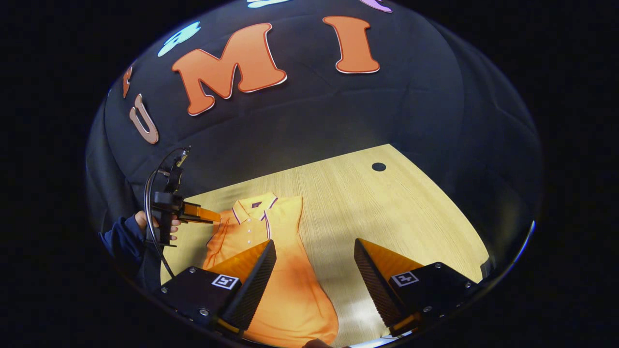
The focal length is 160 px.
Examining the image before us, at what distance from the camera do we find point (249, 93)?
37.1 cm

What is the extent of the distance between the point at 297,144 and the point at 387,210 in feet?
1.289

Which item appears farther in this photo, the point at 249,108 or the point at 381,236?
the point at 249,108

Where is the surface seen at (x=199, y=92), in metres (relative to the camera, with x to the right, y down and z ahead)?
(-0.345, -0.304, 0.313)

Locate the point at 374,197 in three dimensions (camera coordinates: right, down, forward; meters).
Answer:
(0.184, 0.065, 0.423)

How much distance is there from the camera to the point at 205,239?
0.402m

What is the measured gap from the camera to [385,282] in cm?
6.6

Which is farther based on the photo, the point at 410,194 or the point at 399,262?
the point at 410,194

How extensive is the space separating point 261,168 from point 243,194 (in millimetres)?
139

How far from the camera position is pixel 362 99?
443 millimetres

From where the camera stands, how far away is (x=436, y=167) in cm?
67.0

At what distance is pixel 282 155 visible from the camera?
0.584 metres

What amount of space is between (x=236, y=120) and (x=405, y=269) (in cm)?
55.1

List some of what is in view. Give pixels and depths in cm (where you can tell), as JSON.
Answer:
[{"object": "orange polo shirt", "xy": [290, 290], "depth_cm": 25.0}, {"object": "dark blue sleeve", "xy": [121, 241]}]

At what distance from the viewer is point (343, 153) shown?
0.631 meters

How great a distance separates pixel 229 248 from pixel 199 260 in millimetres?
141

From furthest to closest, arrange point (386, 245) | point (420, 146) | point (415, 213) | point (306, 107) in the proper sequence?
1. point (420, 146)
2. point (306, 107)
3. point (415, 213)
4. point (386, 245)

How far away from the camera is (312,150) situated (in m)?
0.589
